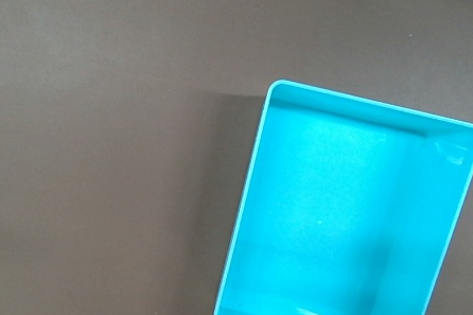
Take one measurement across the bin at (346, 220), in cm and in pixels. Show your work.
Physical size: about 25.2 cm
Opposite edges: (238, 212), (442, 261)
Apparent size = sqrt((442 - 238)^2 + (261 - 212)^2) = 210 px
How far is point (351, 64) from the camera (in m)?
0.526
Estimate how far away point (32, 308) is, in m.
0.595
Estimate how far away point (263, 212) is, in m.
0.561
